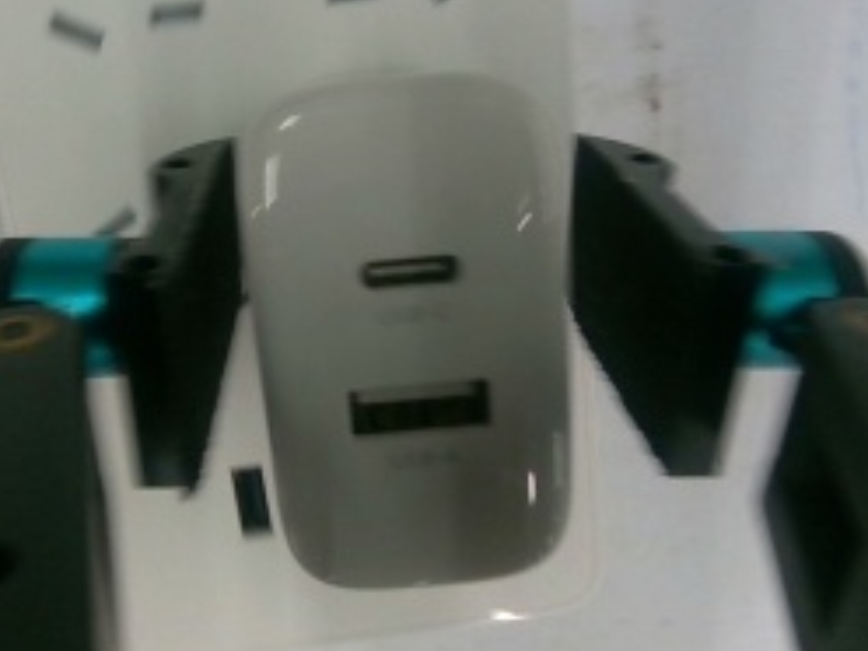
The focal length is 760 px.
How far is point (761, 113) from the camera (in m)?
0.142
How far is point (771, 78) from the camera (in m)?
0.141
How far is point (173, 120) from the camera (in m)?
0.110
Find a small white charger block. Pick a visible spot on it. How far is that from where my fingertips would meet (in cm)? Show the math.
Where the fingertips would meet: pixel (402, 285), depth ≈ 11.2 cm
Small white charger block: pixel (407, 330), depth ≈ 8.5 cm
Forward = object depth - fingertip depth = 8.5 - 11.2 = -2.7 cm
Right of the fingertips ≈ -0.1 cm
Down from the fingertips ≈ 0.4 cm
Distance = √(forward² + right² + down²) = √((-2.7)² + (-0.1)² + 0.4²) = 2.7 cm
